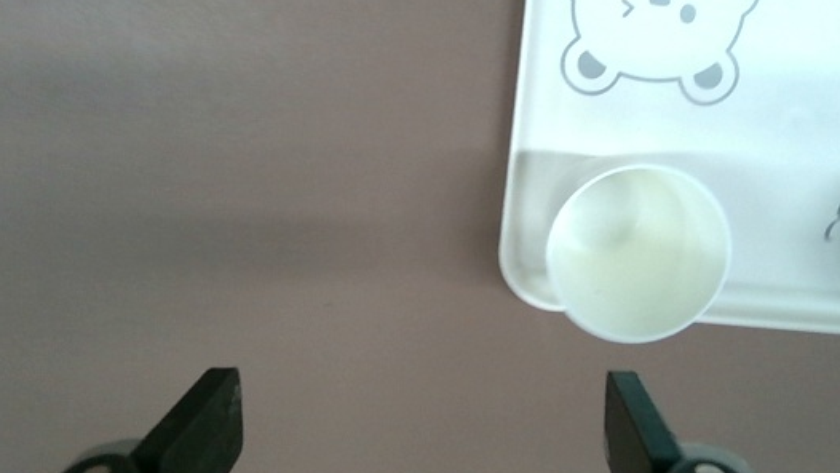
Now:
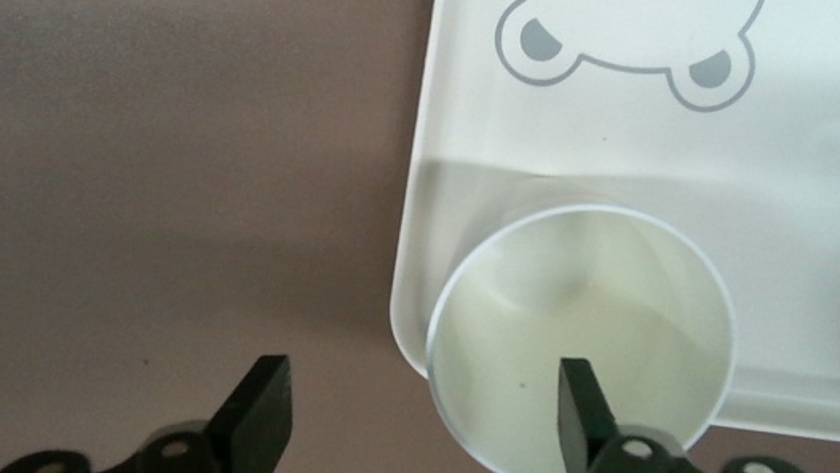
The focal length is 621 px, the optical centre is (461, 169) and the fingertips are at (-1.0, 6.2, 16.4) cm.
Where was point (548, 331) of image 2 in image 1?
[610, 262]
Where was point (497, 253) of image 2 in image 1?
[571, 211]
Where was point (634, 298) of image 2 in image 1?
[666, 237]
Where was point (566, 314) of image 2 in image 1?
[621, 251]
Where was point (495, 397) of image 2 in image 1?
[581, 301]
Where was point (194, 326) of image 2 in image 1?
[361, 278]
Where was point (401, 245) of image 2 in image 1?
[506, 210]
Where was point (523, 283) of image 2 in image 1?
[590, 231]
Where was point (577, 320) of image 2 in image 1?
[629, 255]
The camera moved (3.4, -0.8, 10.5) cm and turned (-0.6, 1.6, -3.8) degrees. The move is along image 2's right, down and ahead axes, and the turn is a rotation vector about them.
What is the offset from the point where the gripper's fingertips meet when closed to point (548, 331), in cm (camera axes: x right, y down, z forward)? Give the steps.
In image 1: (610, 262)
Lens distortion: small
Corrected for the turn = (610, 262) rotated by (0.6, -1.6, 3.8) degrees = (585, 264)
Parallax in y = 264 − 331 = -67 px
Pixels from centre = 264 − 169 = 95 px
Depth = (focal length × move down − pixels from centre × move ahead) / parallax = (621 × (-0.8) − 95 × 10.5) / (-67) = (-496.8 − 997.5) / (-67) = -1494.3 / (-67) = 22.3 cm
Right of the camera = (x − centre x) × depth / focal length = (548 − 461) × 22.3 / 621 = 3.1 cm
Down from the camera = (y − centre y) × depth / focal length = (331 − 169) × 22.3 / 621 = 5.8 cm
From the fingertips = (right, down, depth) − fingertips = (3.1, 5.8, 22.3) − (-1.0, 6.2, 16.4) = (4.1, -0.4, 5.9) cm
Would the fingertips close on that exact spot? no
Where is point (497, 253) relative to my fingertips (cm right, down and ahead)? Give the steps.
In image 1: (571, 211)
Lens distortion: small
Corrected for the turn = (571, 211) rotated by (0.6, -1.6, 3.8) degrees = (550, 211)
Parallax in x = 550 − 497 = 53 px
Pixels from centre = 550 − 461 = 89 px
Depth = (focal length × move right − pixels from centre × move ahead) / parallax = (621 × 3.4 − 89 × 10.5) / 53 = (2111.4 − 934.5) / 53 = 1176.9 / 53 = 22.2 cm
Right of the camera = (x − centre x) × depth / focal length = (497 − 461) × 22.2 / 621 = 1.3 cm
Down from the camera = (y − centre y) × depth / focal length = (253 − 169) × 22.2 / 621 = 3.0 cm
From the fingertips = (right, down, depth) − fingertips = (1.3, 3.0, 22.2) − (-1.0, 6.2, 16.4) = (2.3, -3.2, 5.8) cm
Would the fingertips close on that exact spot? no
